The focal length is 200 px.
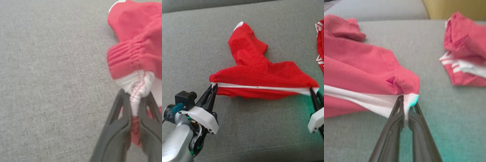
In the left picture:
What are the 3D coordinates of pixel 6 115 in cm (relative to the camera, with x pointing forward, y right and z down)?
(17.5, -5.7, 2.7)

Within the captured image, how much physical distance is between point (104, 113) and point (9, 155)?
0.076 m

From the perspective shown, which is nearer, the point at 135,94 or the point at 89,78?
the point at 135,94

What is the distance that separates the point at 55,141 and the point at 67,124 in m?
0.016

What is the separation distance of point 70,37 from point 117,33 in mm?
58

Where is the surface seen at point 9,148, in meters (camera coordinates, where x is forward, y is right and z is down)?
(0.157, -0.049, 0.048)

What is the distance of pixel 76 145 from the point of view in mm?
158

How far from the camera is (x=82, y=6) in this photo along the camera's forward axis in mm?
329

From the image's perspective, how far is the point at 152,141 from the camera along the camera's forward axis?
0.070 m

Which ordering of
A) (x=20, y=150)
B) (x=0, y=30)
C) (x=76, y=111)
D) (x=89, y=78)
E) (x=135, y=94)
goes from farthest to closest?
(x=0, y=30), (x=89, y=78), (x=76, y=111), (x=20, y=150), (x=135, y=94)

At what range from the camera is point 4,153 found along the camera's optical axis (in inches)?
6.08

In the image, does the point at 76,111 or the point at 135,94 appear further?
the point at 76,111

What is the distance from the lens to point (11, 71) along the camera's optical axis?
208 mm

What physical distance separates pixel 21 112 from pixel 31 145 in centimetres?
3.1

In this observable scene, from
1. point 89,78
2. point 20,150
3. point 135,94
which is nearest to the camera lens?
point 135,94

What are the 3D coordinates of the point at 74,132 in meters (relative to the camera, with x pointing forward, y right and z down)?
(0.165, -0.004, 0.041)

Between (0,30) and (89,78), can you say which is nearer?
(89,78)

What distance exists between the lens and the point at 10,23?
10.68 inches

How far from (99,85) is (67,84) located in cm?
3.0

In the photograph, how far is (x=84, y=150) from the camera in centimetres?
15.5

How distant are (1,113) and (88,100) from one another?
6.9 cm

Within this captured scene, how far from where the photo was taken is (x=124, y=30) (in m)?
0.235

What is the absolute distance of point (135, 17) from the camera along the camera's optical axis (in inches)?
9.04
